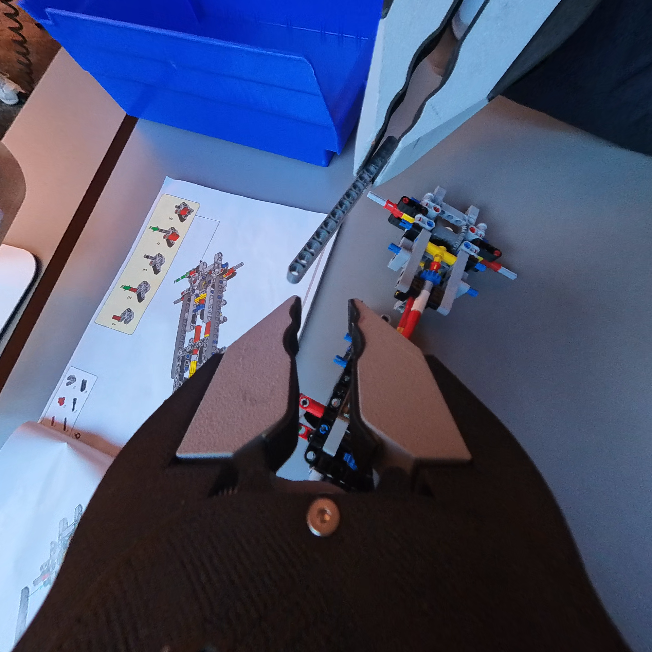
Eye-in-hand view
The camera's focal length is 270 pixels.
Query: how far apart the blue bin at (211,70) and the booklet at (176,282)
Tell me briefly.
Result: 175 mm or so.
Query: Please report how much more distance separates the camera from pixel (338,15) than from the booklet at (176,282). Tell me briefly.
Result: That's about 56 mm.
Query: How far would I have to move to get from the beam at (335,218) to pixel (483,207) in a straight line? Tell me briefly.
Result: 182 mm
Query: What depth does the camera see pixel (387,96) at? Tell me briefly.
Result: Its depth is about 136 mm.
